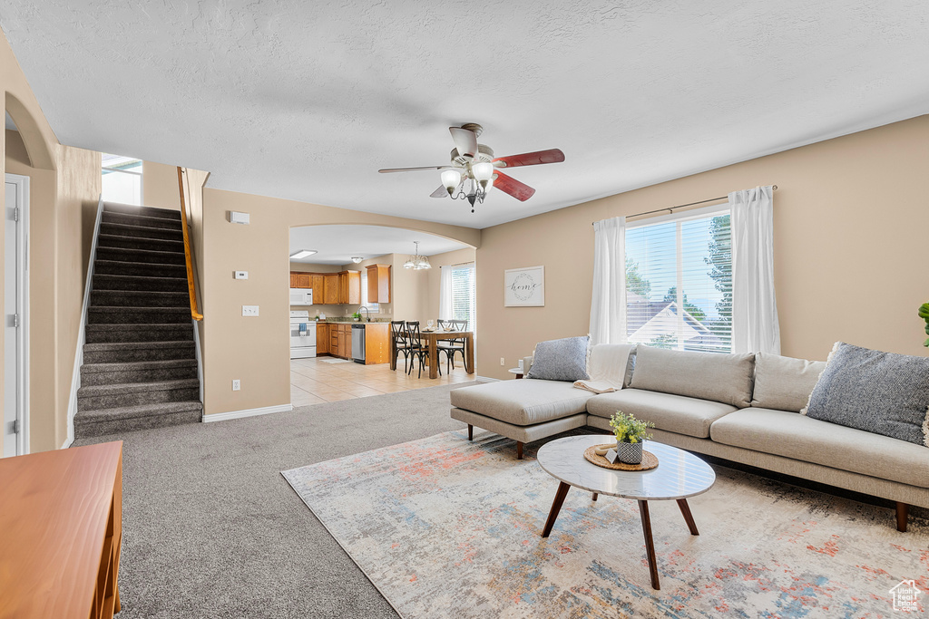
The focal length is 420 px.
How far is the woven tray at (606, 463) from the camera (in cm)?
210.9
